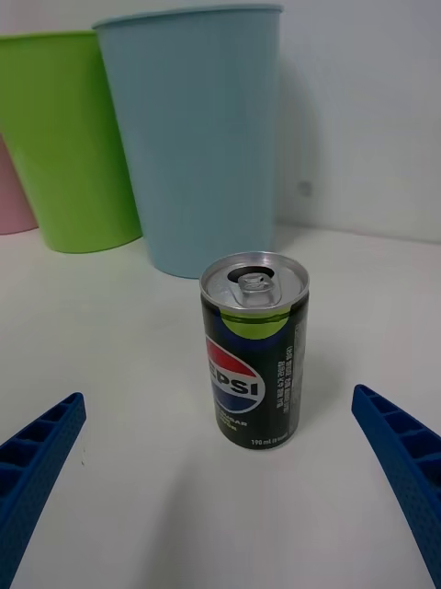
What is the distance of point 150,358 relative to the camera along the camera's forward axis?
281 mm

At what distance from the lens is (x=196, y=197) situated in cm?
32.6

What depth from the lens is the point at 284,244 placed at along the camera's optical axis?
1.393 feet

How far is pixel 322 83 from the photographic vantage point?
14.57 inches

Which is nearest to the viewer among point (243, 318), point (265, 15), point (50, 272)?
point (243, 318)

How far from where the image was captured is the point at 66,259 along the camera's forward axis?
1.418ft

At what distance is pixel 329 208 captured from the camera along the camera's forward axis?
0.434 meters

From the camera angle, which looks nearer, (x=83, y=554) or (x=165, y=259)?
(x=83, y=554)

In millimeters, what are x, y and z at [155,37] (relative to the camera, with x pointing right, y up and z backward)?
(-43, 184, -253)

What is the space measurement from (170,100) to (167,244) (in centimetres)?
13.1

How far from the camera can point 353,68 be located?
35.2 cm

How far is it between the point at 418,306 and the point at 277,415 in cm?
19.1

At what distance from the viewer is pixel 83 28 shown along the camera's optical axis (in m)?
0.458

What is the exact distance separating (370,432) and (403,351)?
0.541 ft

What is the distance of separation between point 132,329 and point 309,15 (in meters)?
0.343

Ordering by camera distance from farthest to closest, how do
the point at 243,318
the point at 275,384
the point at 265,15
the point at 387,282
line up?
the point at 387,282, the point at 265,15, the point at 275,384, the point at 243,318

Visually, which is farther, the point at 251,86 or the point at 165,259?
the point at 165,259

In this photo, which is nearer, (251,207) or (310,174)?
(251,207)

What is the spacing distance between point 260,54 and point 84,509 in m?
0.331

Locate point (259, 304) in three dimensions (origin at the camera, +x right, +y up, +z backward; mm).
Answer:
(19, -3, -161)

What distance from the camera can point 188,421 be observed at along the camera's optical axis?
229 millimetres

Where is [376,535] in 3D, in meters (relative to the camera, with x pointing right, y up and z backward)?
(0.075, -0.112, -0.168)

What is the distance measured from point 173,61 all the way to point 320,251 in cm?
23.8
